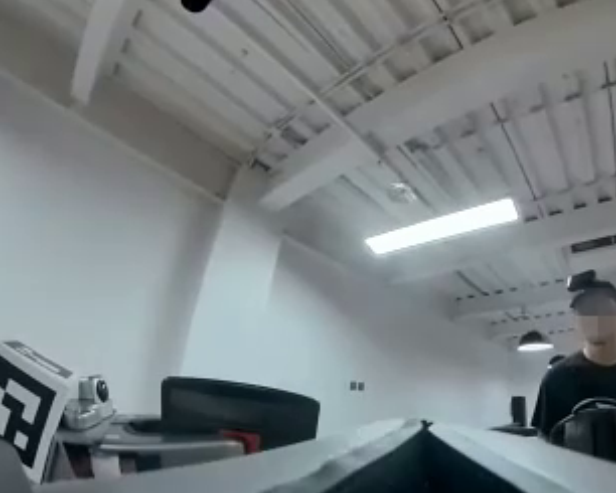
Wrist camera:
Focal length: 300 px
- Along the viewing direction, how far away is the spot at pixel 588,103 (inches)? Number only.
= 51.8
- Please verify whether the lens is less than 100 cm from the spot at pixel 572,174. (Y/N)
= N
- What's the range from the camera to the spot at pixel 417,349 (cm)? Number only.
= 374.1
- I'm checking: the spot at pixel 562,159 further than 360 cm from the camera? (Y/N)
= N
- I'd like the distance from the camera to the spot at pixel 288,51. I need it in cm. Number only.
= 180.2
